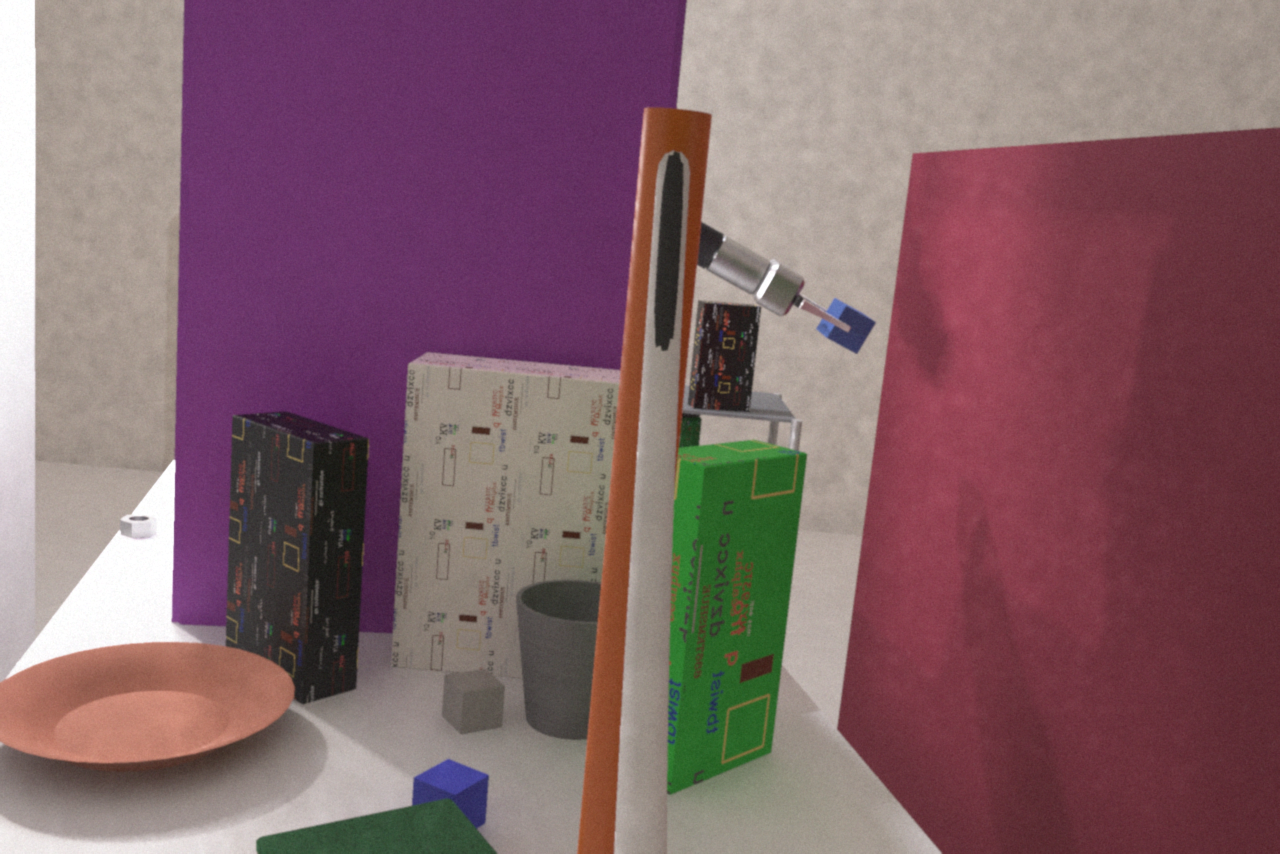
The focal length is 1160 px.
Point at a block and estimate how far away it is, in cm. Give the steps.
Position in the image: (473, 701)
Opposite edges: (473, 670), (473, 731)
Size in pixels = 731 - 670 = 61 px
Physical size ≈ 3.5 cm
Depth = focal length * physical size / size in pixels = 1160 * 3.5 / 61 = 66.6 cm
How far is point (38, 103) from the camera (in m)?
4.07
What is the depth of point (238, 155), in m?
0.75
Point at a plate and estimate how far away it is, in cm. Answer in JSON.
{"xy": [141, 704], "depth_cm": 66.7}
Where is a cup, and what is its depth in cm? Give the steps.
Position in the image: (558, 654)
Opposite edges: (545, 734), (559, 580)
Size in pixels = sqrt((559 - 545)^2 + (734 - 580)^2) = 155 px
Physical size ≈ 9.6 cm
Depth = focal length * physical size / size in pixels = 1160 * 9.6 / 155 = 71.8 cm
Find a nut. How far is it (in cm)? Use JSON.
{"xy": [138, 526], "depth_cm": 97.7}
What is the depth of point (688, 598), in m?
0.61
